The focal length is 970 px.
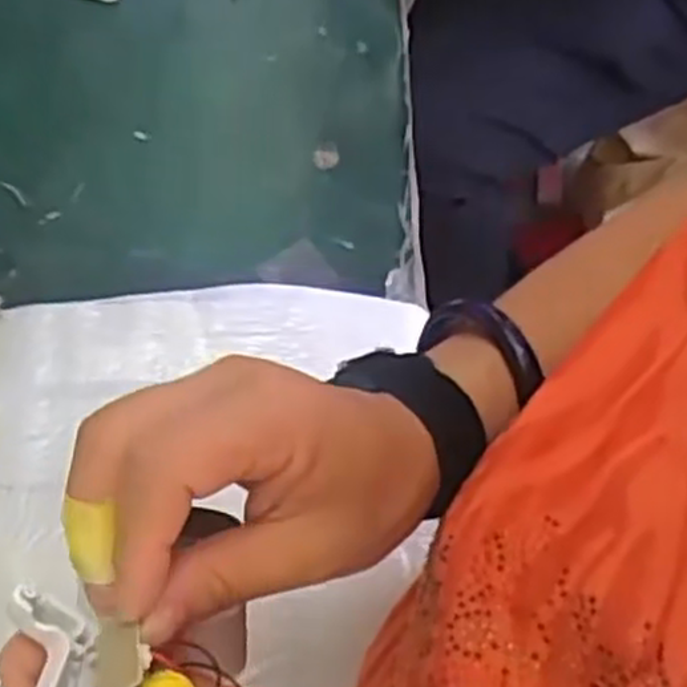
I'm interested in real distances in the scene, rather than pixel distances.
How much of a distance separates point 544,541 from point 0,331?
1.403 feet

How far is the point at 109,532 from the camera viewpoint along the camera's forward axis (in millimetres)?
255

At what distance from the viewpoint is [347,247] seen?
66.6cm

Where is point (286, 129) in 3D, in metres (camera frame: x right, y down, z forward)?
(-0.044, -0.160, 0.720)

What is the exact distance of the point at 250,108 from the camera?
0.726 meters

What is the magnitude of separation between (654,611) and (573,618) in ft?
0.070

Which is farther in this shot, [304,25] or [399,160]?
[304,25]

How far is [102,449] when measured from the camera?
259mm

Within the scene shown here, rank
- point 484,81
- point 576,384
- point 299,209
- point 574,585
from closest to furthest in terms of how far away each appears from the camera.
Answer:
point 574,585 < point 576,384 < point 299,209 < point 484,81

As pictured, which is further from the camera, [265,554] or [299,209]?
[299,209]

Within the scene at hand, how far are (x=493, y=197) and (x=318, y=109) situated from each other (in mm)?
319

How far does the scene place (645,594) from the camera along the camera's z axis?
0.239m

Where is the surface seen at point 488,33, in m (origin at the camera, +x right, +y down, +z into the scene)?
(0.140, -0.305, 0.972)

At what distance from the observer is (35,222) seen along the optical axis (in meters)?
0.656

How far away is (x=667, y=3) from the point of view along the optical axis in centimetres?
100.2

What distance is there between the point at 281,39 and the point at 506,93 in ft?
0.984

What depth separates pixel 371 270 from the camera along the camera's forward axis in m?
0.659

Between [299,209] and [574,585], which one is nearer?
[574,585]

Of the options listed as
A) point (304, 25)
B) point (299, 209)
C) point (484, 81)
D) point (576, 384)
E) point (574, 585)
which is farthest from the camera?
point (484, 81)

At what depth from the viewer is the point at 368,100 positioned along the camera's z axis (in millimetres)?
729

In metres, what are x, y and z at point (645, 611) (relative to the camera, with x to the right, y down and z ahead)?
(0.070, 0.063, 0.238)

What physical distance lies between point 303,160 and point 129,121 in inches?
5.22
